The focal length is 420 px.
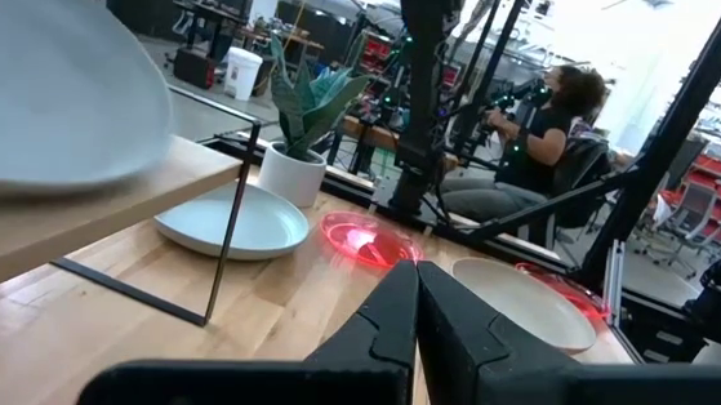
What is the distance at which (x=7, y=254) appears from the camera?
0.14 metres

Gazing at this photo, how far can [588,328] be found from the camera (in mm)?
530

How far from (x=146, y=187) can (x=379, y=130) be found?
142.5cm

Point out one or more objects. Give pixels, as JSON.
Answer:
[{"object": "person", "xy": [553, 107]}]

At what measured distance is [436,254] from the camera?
650mm

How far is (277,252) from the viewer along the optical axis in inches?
18.31

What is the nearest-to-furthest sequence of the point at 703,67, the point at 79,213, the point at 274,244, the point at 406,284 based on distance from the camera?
the point at 406,284, the point at 79,213, the point at 274,244, the point at 703,67

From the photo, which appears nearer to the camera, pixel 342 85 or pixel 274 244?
pixel 274 244

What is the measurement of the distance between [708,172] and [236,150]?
4.33 meters

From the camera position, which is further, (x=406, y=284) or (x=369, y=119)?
(x=369, y=119)

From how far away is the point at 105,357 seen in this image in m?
0.29

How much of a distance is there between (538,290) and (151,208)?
55.4 centimetres

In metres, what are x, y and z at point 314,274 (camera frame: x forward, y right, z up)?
(0.476, -0.052, -0.081)

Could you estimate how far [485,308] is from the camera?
7.4 cm

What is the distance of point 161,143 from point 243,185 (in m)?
0.07

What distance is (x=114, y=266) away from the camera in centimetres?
37.7

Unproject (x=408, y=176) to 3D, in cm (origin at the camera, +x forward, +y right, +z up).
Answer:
(72.4, 8.4, 4.6)

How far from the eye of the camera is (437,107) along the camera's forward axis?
0.65 meters
